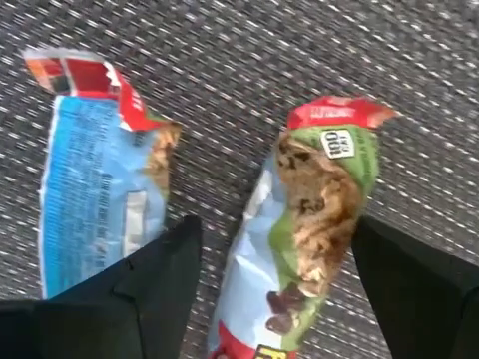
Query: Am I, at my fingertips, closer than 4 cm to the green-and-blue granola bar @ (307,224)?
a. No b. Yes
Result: b
